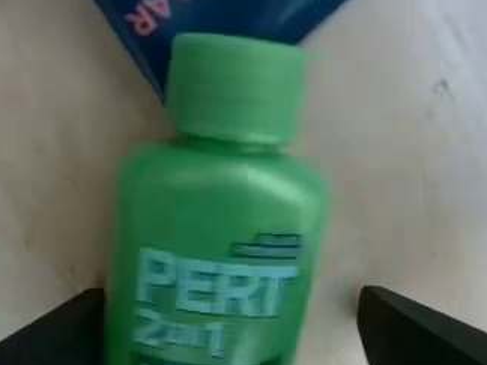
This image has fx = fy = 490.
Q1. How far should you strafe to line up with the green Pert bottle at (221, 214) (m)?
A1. 0.007 meters left

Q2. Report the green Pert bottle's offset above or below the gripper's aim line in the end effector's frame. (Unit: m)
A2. 0.031 meters up

